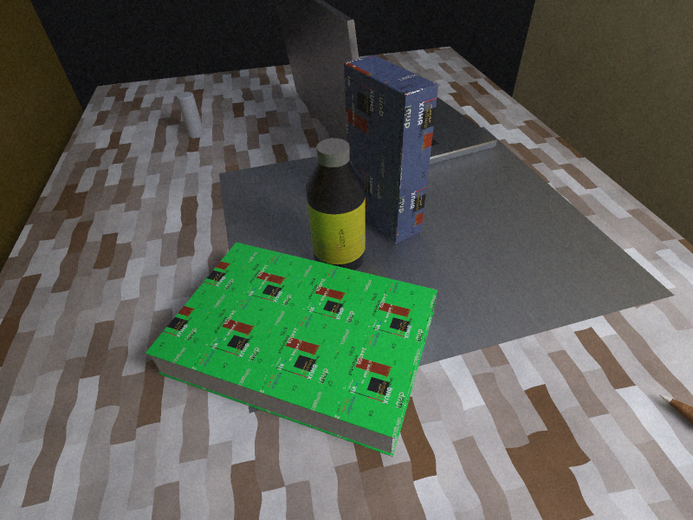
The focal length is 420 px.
1. Tell me: the box located at (390,140) or the cylinder located at (191,114), which is nearer the camera?
a) the box
b) the cylinder
a
2. The bottle located at (336,207) — depth?
a) 73.2 cm
b) 40.0 cm
c) 21.9 cm
d) 12.0 cm
b
3. Is the spot at pixel (445,294) more remote from the camera than the spot at pixel (336,318)?
a) No
b) Yes
b
